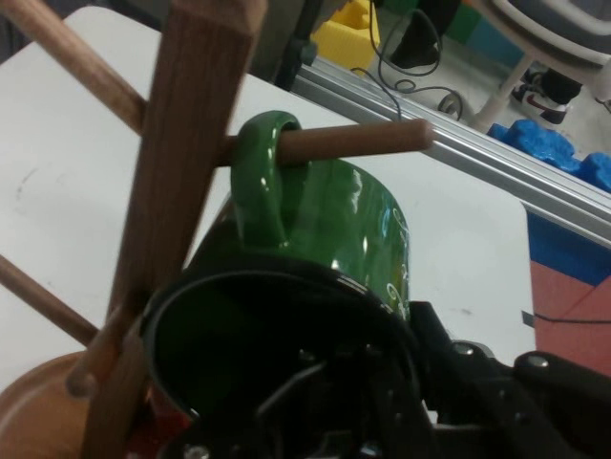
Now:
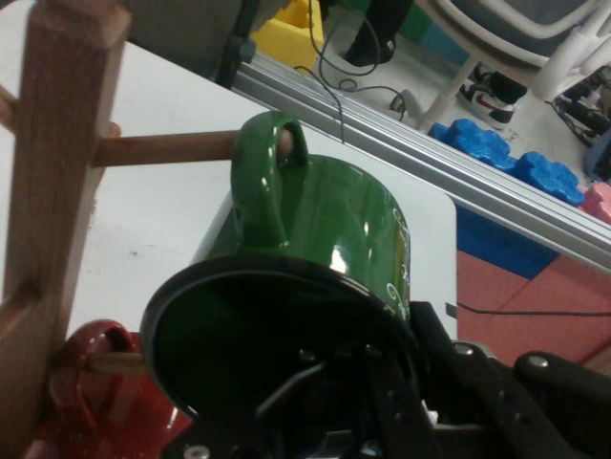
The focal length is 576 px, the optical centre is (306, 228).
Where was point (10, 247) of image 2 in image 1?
[125, 252]
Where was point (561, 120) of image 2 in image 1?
out of view
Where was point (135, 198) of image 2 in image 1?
hidden
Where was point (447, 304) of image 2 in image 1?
[523, 312]
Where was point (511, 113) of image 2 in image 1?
[563, 113]
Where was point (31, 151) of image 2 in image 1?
[158, 150]
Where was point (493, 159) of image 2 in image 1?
[557, 160]
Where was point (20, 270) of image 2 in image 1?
[132, 276]
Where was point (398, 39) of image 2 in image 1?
[445, 41]
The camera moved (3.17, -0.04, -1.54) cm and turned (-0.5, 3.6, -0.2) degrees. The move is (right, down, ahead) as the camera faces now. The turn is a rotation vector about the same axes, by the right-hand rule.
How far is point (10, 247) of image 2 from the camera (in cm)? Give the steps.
In image 1: (125, 252)
Lens distortion: small
Without the rotation = (125, 252) rotated by (0.5, -3.6, 0.2) degrees = (84, 247)
Parallax in x = 84 - 10 = 74 px
Pixels from centre = 84 - 306 = -222 px
Depth = (focal length · move right - pixels from centre · move ahead) / parallax = (576 · 3.17 - (-222) · (-1.54)) / 74 = (1825.92 - 341.88) / 74 = 1484.04 / 74 = 20.1 cm
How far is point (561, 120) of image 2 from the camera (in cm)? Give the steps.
In image 1: out of view, so can't triangulate
Estimated depth ≈ 248.8 cm
